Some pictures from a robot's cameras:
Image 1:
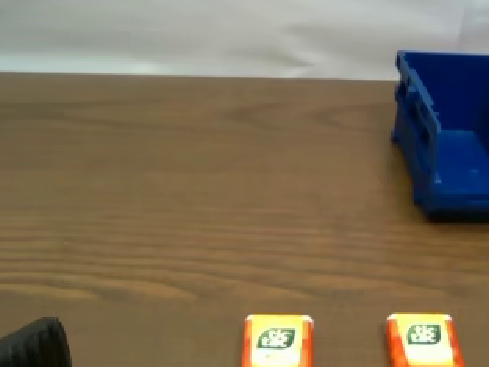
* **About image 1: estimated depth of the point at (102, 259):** 35.2 cm.
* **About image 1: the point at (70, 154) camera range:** 46.5 cm.
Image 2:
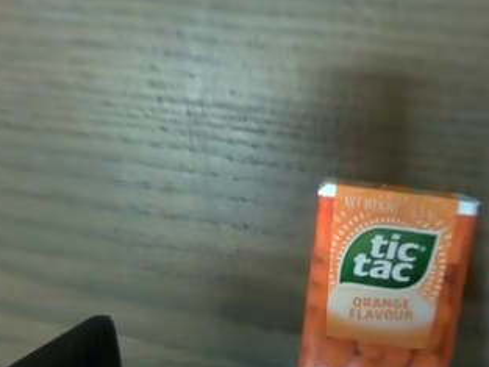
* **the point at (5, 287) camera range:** 14.6 cm.
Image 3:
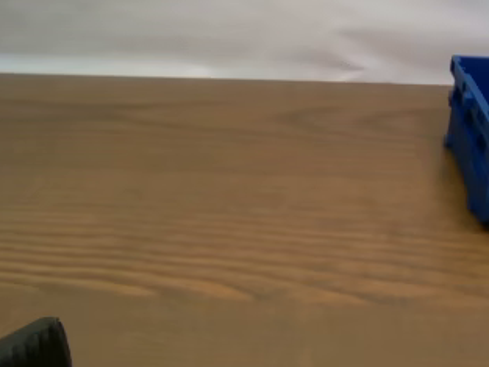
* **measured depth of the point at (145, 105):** 55.9 cm.
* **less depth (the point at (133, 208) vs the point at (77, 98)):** The point at (133, 208).
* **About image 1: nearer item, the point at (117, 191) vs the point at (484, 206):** The point at (484, 206).
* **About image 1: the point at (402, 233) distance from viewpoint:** 36.5 cm.
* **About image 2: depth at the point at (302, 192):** 13.3 cm.
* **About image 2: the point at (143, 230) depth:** 14.0 cm.
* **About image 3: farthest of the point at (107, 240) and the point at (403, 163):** The point at (403, 163).
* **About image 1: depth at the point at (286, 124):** 50.7 cm.
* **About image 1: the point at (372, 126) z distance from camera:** 50.3 cm.
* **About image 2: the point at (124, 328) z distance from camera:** 14.3 cm.
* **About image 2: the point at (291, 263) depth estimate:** 13.6 cm.
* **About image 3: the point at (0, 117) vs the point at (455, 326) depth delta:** 25.2 cm.
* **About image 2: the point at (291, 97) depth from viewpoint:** 13.1 cm.
